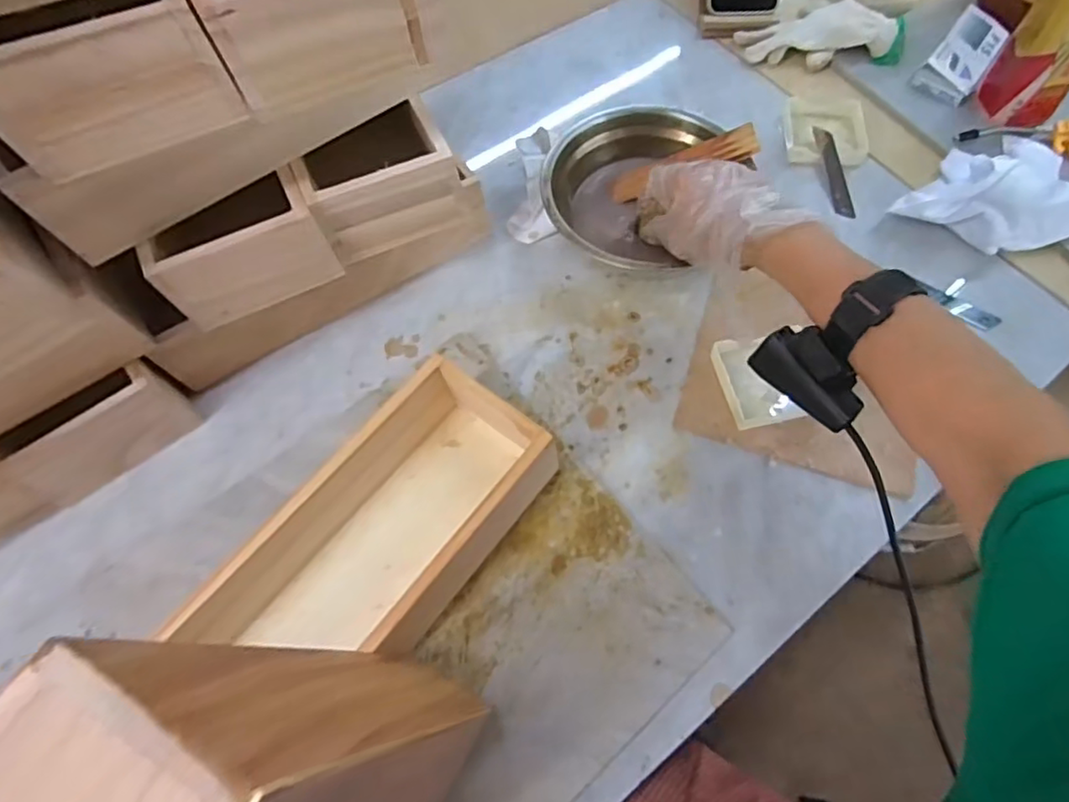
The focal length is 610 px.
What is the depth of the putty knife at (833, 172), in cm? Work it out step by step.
Edges: (820, 127), (845, 218)
True span across the line of sight ≈ 9.0 cm
Apparent span = sqrt((845 - 820)^2 + (218 - 127)^2) = 94 px
Distance = focal length * true span / apparent span = 610 * 9.0 / 94 = 58.4 cm
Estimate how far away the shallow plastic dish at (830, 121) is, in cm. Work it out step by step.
Edges: (783, 134), (867, 134)
True span across the line of sight ≈ 8.3 cm
Apparent span = 867 - 783 = 84 px
Distance = focal length * true span / apparent span = 610 * 8.3 / 84 = 60.3 cm
